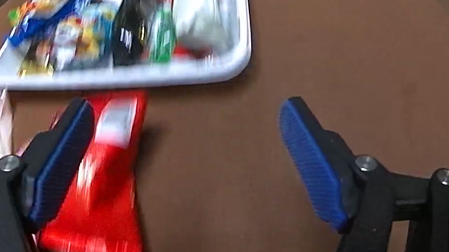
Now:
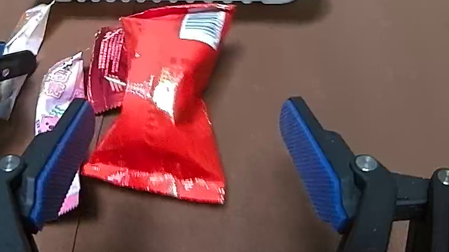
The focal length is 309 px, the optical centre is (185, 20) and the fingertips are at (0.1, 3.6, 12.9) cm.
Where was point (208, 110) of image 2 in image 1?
[136, 185]
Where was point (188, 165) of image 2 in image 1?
[112, 235]
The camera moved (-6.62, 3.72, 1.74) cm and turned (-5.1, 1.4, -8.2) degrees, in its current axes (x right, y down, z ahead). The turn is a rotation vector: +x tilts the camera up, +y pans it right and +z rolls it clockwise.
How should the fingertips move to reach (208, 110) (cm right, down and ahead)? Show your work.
In image 1: (136, 185)
Lens distortion: too large to triangulate
Depth by eye ≈ 18.2 cm
Right of the camera ≈ 1.5 cm
Down from the camera ≈ 5.5 cm
From the fingertips = (right, down, depth) - fingertips = (1.5, 5.5, 18.2) - (0.1, 3.6, 12.9) = (1.4, 1.9, 5.3) cm
Would closing now pinch that exact spot? no
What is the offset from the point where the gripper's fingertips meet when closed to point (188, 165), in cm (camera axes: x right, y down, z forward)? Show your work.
In image 1: (112, 235)
Lens distortion: too large to triangulate
Depth by eye ≈ 13.8 cm
Right of the camera ≈ 0.2 cm
Down from the camera ≈ 7.0 cm
From the fingertips = (right, down, depth) - fingertips = (0.2, 7.0, 13.8) - (0.1, 3.6, 12.9) = (0.1, 3.4, 0.9) cm
Would closing now pinch that exact spot? no
